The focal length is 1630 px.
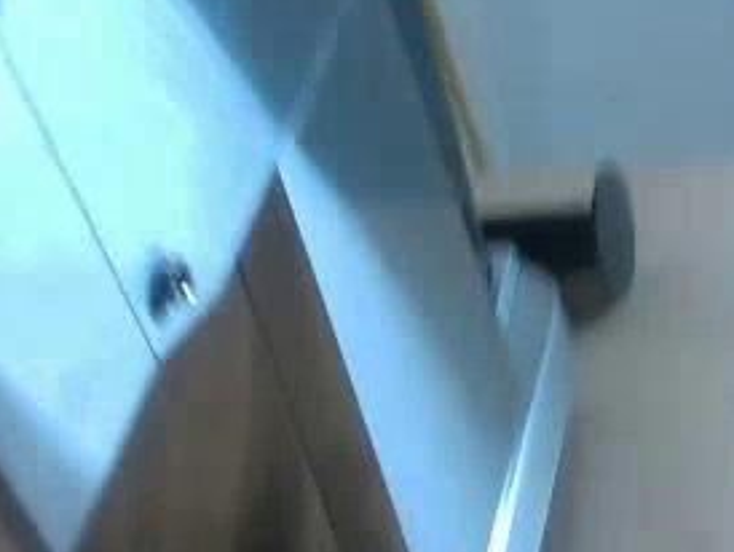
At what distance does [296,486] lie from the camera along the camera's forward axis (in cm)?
41.4

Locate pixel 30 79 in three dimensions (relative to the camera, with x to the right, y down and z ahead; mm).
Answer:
(-53, -31, 267)

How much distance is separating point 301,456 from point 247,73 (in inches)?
4.25

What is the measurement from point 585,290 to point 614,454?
7.8 centimetres

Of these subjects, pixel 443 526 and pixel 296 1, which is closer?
pixel 296 1

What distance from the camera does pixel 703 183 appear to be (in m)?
0.689

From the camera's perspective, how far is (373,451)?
403 mm

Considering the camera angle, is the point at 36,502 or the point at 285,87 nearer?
the point at 36,502

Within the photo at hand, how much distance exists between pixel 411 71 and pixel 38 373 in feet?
0.678

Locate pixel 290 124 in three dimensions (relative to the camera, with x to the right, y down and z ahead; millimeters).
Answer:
(-17, -33, 364)

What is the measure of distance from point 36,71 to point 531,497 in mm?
285

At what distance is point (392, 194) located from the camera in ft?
1.398

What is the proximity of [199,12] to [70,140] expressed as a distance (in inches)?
2.31

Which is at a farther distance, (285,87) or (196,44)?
(285,87)

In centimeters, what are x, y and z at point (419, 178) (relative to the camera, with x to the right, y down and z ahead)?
(1.4, -2.7, 44.6)

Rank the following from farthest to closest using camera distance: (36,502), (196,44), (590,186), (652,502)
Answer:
(590,186)
(652,502)
(196,44)
(36,502)

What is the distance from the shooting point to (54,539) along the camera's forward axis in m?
0.265

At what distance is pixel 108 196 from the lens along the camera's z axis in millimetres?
286

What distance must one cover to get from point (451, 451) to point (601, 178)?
20.0 cm

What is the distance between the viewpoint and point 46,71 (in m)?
0.271

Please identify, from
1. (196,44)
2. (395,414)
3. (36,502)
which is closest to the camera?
(36,502)

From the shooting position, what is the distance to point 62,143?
0.274 m

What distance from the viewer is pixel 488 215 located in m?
0.626
